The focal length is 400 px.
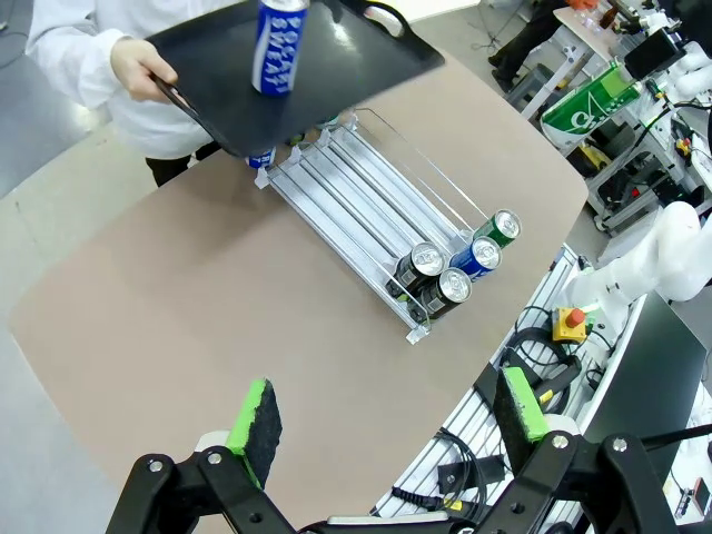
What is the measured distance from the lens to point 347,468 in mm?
533

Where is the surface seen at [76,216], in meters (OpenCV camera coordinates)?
(-1.156, -0.233, 1.379)

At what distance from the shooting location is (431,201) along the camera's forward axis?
0.753m

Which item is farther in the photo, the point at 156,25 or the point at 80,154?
the point at 80,154

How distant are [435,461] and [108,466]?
0.576m

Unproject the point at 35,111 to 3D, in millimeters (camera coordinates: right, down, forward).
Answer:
(-1654, -831, 1482)

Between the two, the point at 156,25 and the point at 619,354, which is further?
the point at 619,354

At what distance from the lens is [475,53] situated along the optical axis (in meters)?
2.557

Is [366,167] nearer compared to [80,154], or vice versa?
[366,167]

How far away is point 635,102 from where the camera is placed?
168.7 cm

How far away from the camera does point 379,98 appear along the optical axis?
2.712 feet

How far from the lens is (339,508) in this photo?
0.506 m

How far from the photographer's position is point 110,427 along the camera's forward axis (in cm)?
45.8

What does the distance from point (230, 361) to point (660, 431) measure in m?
1.091

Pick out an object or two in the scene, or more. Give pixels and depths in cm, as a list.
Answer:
- green can (607,97): 33.1 cm

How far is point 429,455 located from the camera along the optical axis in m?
0.712

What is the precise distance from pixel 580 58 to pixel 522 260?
170.1 centimetres

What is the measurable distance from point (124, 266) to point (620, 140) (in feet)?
8.736
